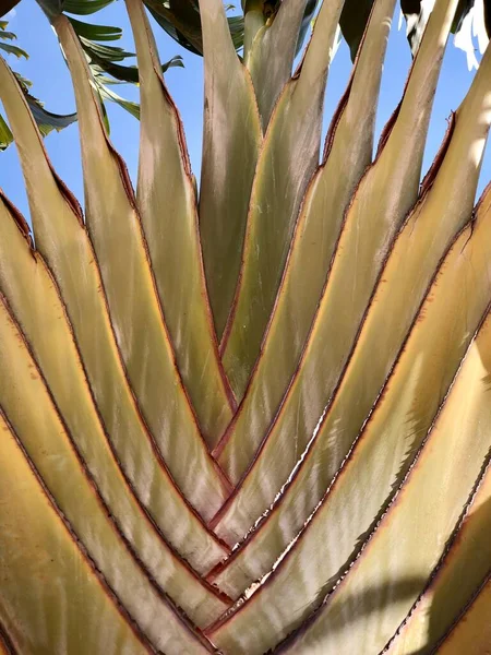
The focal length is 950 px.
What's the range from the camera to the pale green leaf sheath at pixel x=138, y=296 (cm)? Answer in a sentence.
From the lens, the pale green leaf sheath at pixel x=138, y=296 is about 204 cm away.

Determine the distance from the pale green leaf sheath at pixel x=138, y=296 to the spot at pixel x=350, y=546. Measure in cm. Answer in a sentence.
Measured in 3D, the distance from the pale green leaf sheath at pixel x=138, y=296 to the spot at pixel x=350, y=546 is 68 cm.

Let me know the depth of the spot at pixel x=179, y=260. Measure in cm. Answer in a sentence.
The distance between the lens and the spot at pixel x=179, y=260 is 211 cm.

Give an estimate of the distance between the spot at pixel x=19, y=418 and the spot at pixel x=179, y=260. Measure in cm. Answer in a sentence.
From the spot at pixel x=19, y=418 to the spot at pixel x=179, y=260 it is 50 cm.

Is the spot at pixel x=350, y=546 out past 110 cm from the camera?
yes

